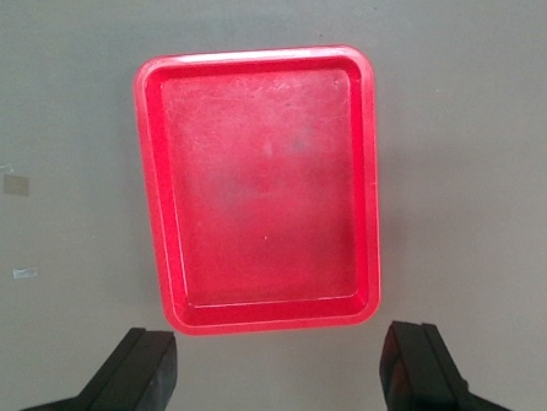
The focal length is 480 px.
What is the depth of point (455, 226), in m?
0.592
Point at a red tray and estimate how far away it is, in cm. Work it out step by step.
Location: (259, 139)
Opposite edges: (252, 52), (269, 329)
Size in pixels = sqrt((269 - 252)^2 + (329 - 52)^2) = 278 px
Physical size: about 32.7 cm
Depth = focal length * physical size / size in pixels = 480 * 32.7 / 278 = 56.5 cm
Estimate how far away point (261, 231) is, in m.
0.584
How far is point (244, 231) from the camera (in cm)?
58.3
